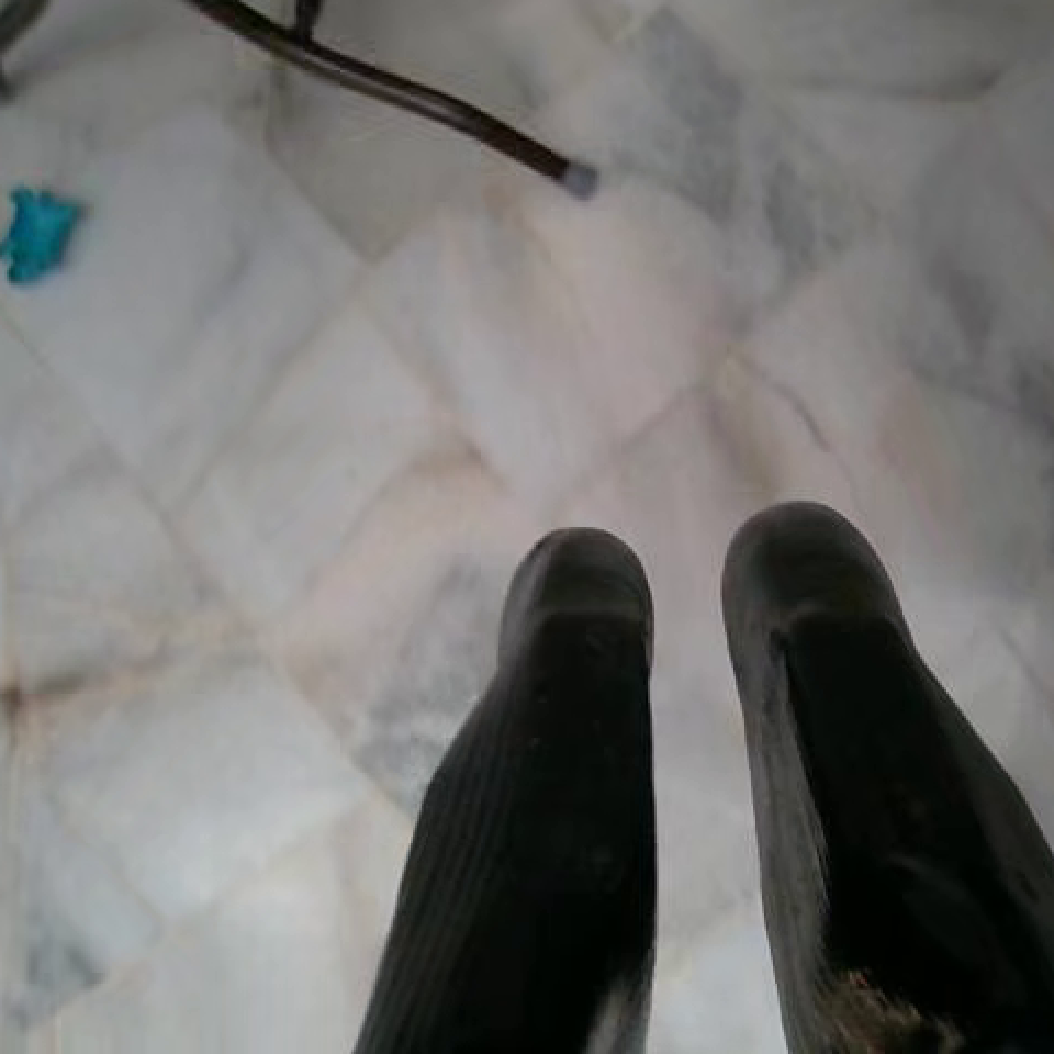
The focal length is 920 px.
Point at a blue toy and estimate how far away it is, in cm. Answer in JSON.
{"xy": [34, 247], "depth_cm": 87.6}
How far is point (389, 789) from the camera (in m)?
0.779
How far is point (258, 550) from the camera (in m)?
0.824
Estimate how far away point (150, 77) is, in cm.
87.8
